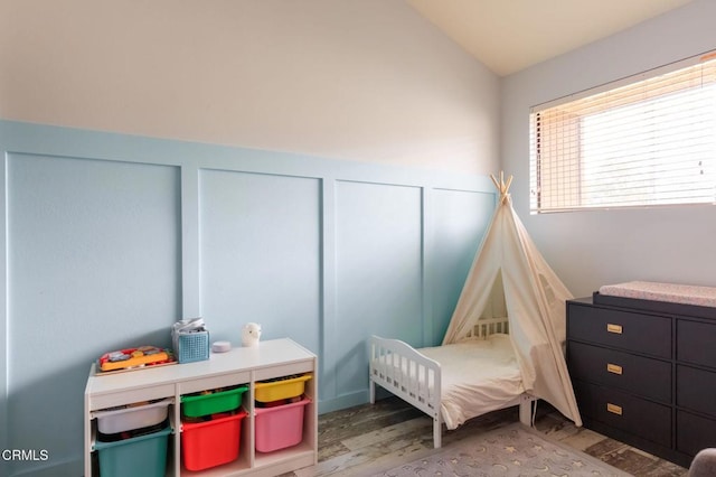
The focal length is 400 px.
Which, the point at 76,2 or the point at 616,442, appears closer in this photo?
the point at 76,2

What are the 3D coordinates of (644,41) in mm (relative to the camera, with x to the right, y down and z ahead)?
(1928, -1319, 2693)

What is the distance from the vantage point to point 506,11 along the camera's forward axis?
2869 millimetres

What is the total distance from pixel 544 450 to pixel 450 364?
71cm

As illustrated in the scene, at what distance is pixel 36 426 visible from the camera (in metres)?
1.98

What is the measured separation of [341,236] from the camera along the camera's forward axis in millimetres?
2852

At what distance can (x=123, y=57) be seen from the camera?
2141mm

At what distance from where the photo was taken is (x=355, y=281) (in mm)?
2904

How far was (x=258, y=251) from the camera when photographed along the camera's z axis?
8.38ft

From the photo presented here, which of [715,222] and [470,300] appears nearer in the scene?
[715,222]

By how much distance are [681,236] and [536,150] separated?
4.19 feet

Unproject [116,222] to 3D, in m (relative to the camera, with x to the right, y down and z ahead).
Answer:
(-1.30, -0.09, 2.16)

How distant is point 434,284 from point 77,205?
246 centimetres

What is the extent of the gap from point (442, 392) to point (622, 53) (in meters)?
2.63

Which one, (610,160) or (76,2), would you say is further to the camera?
(610,160)

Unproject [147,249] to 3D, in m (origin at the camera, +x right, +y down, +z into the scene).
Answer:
(-1.18, 0.06, 2.23)

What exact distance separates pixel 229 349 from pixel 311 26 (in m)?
2.15

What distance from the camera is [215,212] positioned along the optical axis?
241 cm

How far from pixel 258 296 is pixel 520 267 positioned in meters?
1.80

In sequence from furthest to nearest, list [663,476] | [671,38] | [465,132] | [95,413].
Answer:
[465,132] → [671,38] → [663,476] → [95,413]

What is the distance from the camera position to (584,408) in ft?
8.55

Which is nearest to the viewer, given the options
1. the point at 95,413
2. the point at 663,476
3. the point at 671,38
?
the point at 95,413

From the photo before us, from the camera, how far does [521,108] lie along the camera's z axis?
351cm
